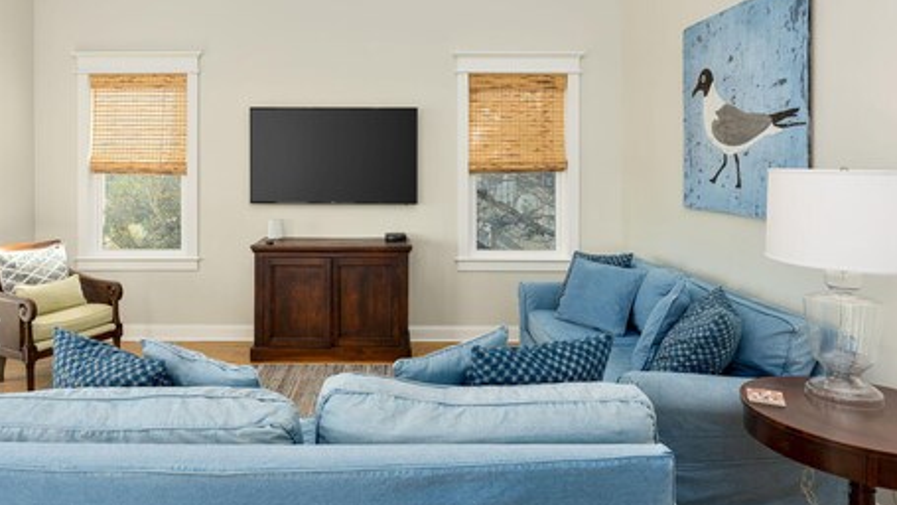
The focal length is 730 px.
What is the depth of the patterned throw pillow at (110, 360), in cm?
202.5
